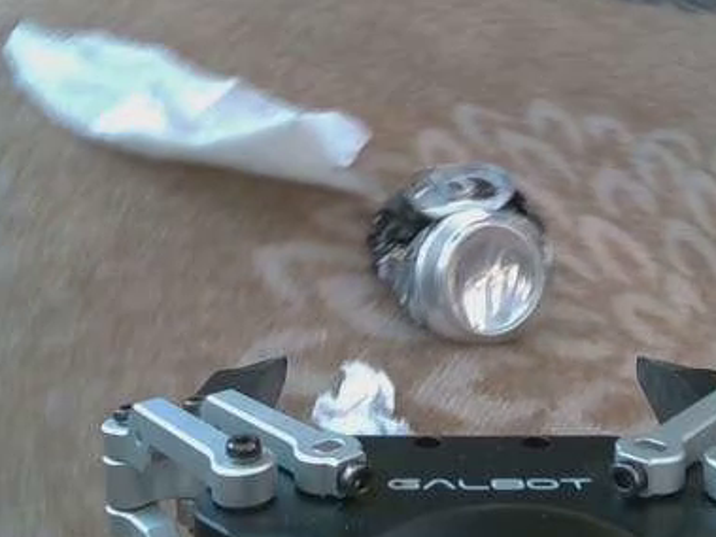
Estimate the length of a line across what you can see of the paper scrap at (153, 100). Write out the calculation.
Physical size: about 18.8 cm
Endpoints: (9, 64), (361, 153)
Size in pixels = sqrt((361 - 9)^2 + (153 - 64)^2) = 363 px
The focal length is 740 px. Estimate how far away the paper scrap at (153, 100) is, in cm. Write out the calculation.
Distance from the camera = focal length * physical size / size in pixels = 740 * 18.8 / 363 = 38.3 cm
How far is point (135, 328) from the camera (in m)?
0.296
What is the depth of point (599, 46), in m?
0.610
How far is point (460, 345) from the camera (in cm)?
32.9
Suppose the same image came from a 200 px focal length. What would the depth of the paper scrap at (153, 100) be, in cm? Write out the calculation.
Distance from the camera = focal length * physical size / size in pixels = 200 * 18.8 / 363 = 10.4 cm
